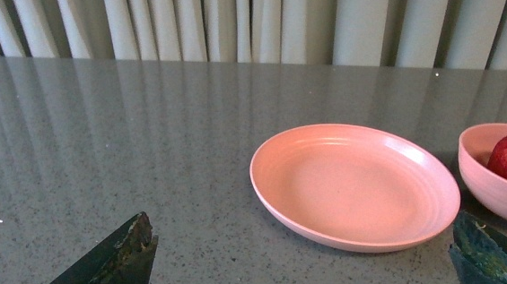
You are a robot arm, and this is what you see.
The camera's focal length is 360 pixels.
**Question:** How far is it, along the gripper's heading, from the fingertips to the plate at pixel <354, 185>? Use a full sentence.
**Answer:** To be level with the plate at pixel <354, 185>, the gripper must still advance 21.6 centimetres.

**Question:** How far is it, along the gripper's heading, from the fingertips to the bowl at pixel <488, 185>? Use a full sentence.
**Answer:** To be level with the bowl at pixel <488, 185>, the gripper must still advance 16.3 centimetres.

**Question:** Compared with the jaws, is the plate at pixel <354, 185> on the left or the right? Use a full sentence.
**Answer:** Aligning the TCP with the plate at pixel <354, 185> requires a shift to the right.

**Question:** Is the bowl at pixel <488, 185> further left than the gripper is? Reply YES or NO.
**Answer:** NO

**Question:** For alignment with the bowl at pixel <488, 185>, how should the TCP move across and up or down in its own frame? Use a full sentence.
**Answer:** The sideways and vertical offset from the gripper's axis to the bowl at pixel <488, 185> is 18.1 centimetres right and 11.2 centimetres down.

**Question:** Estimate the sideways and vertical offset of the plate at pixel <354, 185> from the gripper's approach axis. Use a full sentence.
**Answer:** The alignment correction needed for the plate at pixel <354, 185> in the gripper's frame is 8.3 centimetres right and 15.1 centimetres down.

